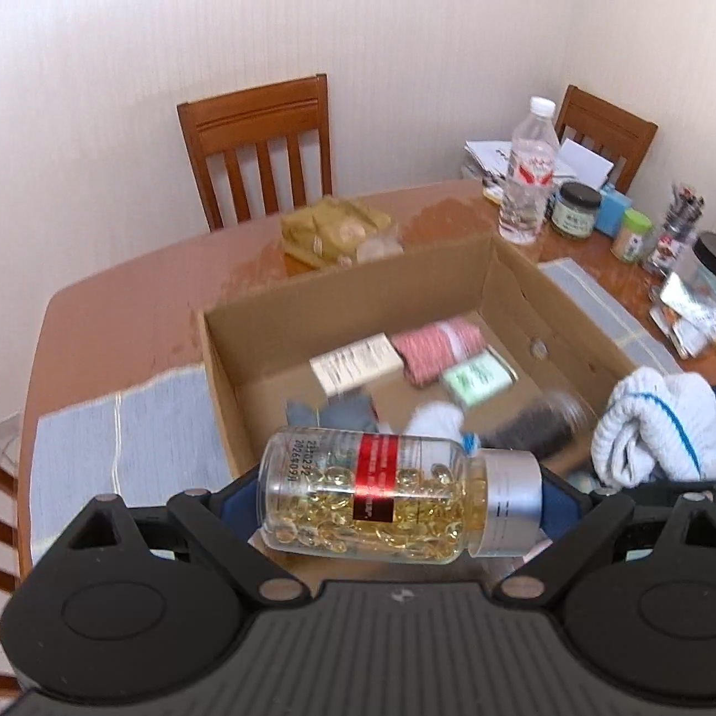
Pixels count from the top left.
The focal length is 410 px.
1. what is distance of the cardboard box at pixel (261,342) to the camera
[metres]
approximately 0.322 m
2. Compute the depth of the pink knitted roll at pixel (435,347) in camera coordinates. [metres]
approximately 0.349 m
3. will need to grip the pink knitted roll at pixel (435,347), how wide is it
[metres]
approximately 0.041 m
